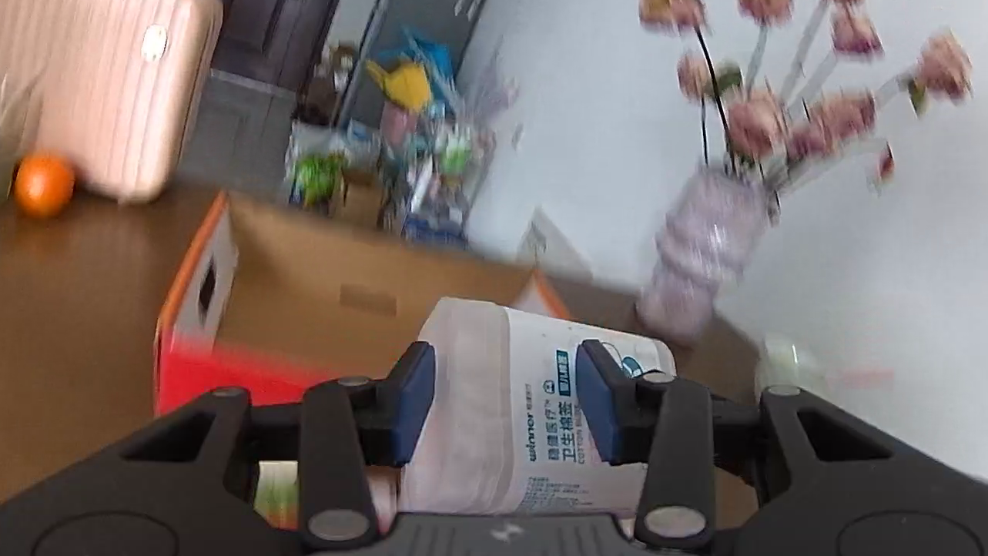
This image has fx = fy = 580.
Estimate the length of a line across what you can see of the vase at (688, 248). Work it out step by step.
Physical size ~ 12.9 cm
Edges: (658, 231), (737, 277)
Apparent size = sqrt((737 - 658)**2 + (277 - 231)**2) = 91 px
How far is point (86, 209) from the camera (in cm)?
46.9
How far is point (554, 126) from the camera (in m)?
1.87
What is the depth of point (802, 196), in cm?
87.3
